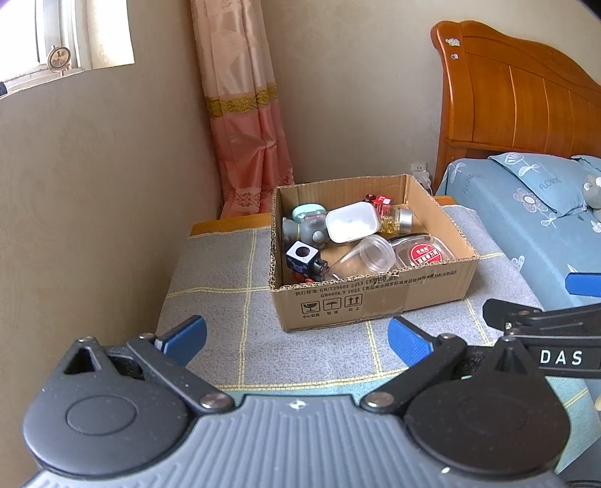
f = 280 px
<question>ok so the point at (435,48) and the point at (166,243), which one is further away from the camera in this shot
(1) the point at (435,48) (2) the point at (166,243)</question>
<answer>1</answer>
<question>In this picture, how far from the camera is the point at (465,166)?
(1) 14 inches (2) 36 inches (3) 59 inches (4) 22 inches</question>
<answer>2</answer>
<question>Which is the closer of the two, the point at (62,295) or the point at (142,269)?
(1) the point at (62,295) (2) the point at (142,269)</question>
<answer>1</answer>
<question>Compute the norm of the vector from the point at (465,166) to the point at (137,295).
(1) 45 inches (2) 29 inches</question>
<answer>1</answer>
